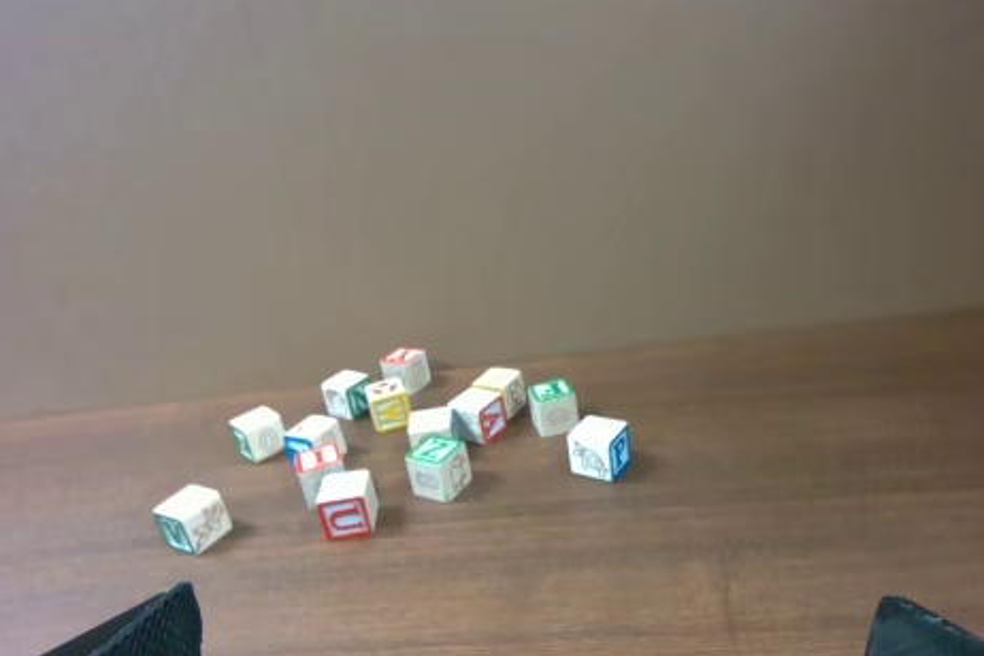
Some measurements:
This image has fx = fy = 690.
How much is the width of the pale wooden cube at [192, 516]?
Answer: About 0.042 metres across.
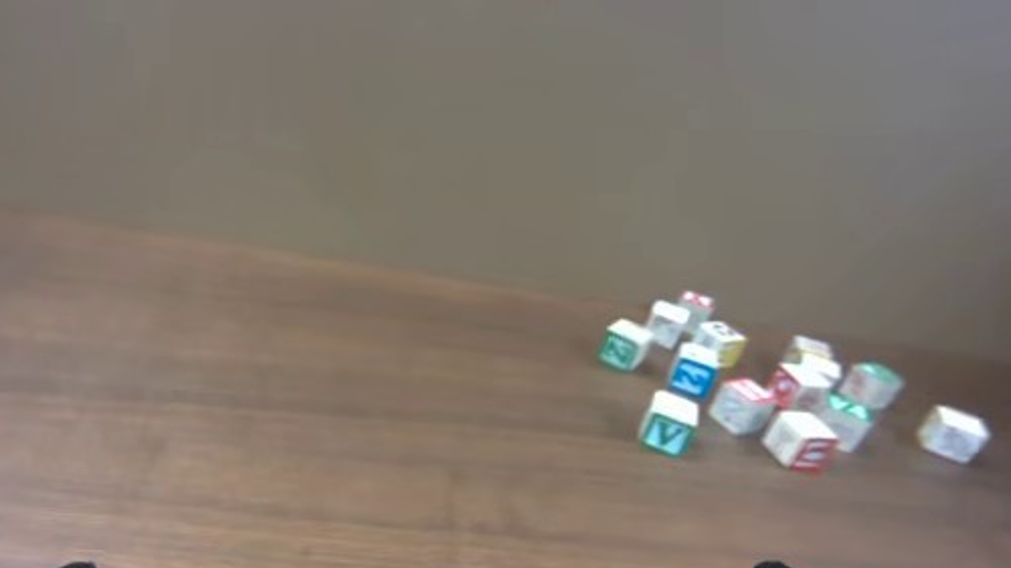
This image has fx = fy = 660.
How much is the width of the baseball block at [668, 423]?
Answer: About 0.032 metres across.
